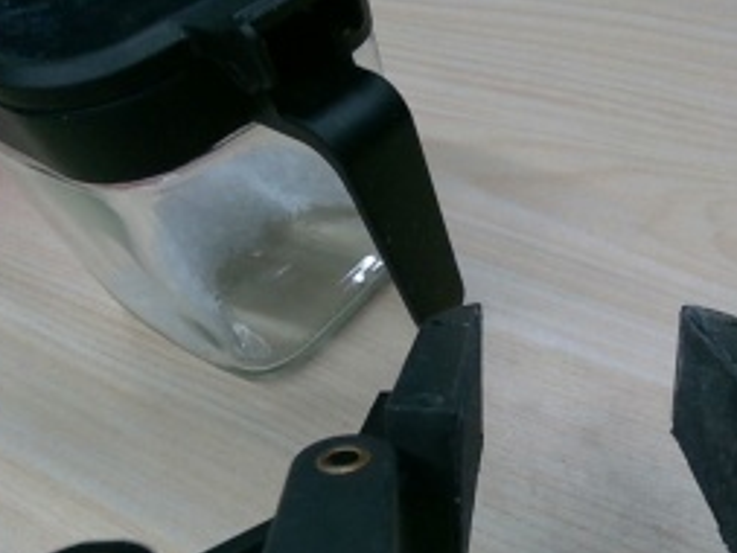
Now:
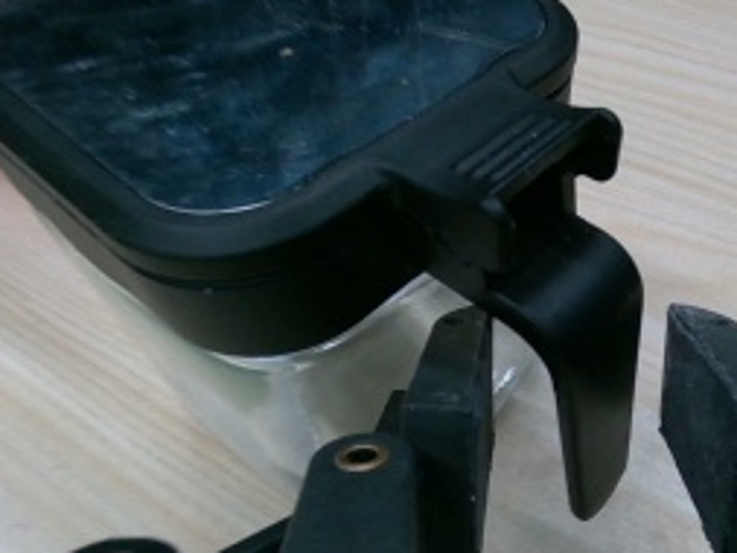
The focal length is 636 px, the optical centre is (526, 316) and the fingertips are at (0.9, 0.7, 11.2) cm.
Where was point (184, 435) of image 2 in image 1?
[125, 333]
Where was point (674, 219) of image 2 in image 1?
[543, 129]
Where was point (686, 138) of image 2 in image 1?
[557, 64]
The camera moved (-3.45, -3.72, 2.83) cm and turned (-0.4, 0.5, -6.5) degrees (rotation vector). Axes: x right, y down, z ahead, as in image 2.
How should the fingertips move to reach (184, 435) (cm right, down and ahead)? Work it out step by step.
Match in image 1: (125, 333)
Lens distortion: small
Corrected for the turn = (125, 333) rotated by (0.4, -0.5, 6.5) degrees = (118, 283)
Shift in y = 283 − 435 = -152 px
Pixels from centre = 283 − 316 = -33 px
Depth = (focal length × move down − pixels from centre × move ahead) ÷ shift = (636 × (-3.72) − (-33) × 2.83) ÷ (-152) = (-2365.92 − (-93.39)) ÷ (-152) = -2272.53 ÷ (-152) = 15.0 cm
Right of the camera = (x − centre x) × depth ÷ focal length = (184 − 526) × 15.0 ÷ 636 = -8.1 cm
Down from the camera = (y − centre y) × depth ÷ focal length = (435 − 316) × 15.0 ÷ 636 = 2.8 cm
From the fingertips = (right, down, depth) − fingertips = (-8.1, 2.8, 15.0) − (0.9, 0.7, 11.2) = (-9.0, 2.1, 3.8) cm
Between the fingers? no
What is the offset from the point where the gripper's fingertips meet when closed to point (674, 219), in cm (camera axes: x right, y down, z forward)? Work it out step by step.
Match in image 1: (543, 129)
Lens distortion: small
Corrected for the turn = (543, 129) rotated by (0.4, -0.5, 6.5) degrees = (559, 127)
Shift in x = 559 − 674 = -115 px
Pixels from centre = 559 − 526 = 33 px
Depth = (focal length × move right − pixels from centre × move ahead) ÷ shift = (636 × (-3.45) − 33 × 2.83) ÷ (-115) = (-2194.2 − 93.39) ÷ (-115) = -2287.59 ÷ (-115) = 19.9 cm
Right of the camera = (x − centre x) × depth ÷ focal length = (674 − 526) × 19.9 ÷ 636 = 4.6 cm
Down from the camera = (y − centre y) × depth ÷ focal length = (219 − 316) × 19.9 ÷ 636 = -3.0 cm
From the fingertips = (right, down, depth) − fingertips = (4.6, -3.0, 19.9) − (0.9, 0.7, 11.2) = (3.7, -3.7, 8.7) cm
Between the fingers? no
